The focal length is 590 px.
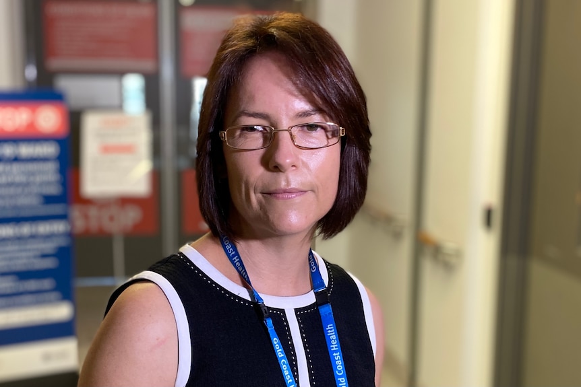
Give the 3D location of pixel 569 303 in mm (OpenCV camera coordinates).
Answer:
(1157, 456, 2459)

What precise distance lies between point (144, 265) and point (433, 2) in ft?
8.77

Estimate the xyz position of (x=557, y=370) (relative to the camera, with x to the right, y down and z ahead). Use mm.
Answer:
(1150, 765, 2555)

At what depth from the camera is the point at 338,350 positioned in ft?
3.59

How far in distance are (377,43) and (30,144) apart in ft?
5.79

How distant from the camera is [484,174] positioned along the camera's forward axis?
9.08 ft

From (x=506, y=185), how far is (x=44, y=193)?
220 centimetres

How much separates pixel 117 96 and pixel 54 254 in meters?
1.54

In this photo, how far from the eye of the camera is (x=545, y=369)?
263cm

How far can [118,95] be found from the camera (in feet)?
13.6

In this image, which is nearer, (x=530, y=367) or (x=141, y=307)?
(x=141, y=307)

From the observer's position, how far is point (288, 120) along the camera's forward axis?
3.25 ft

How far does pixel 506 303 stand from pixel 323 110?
2.08m

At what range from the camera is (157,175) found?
4285 mm

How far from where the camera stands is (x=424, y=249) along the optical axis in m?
3.25

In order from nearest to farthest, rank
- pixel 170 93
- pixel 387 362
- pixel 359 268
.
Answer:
pixel 359 268 < pixel 387 362 < pixel 170 93

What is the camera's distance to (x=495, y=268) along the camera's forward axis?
2.77 m

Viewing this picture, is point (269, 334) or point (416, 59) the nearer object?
point (269, 334)

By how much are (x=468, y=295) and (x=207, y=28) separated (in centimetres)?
257

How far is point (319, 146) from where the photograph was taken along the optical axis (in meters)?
1.03

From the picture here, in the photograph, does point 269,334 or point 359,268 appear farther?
point 359,268

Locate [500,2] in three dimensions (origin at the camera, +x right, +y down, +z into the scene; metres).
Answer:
(0.94, -0.85, 2.64)

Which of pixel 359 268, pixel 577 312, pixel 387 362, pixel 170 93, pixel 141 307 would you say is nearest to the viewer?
pixel 141 307
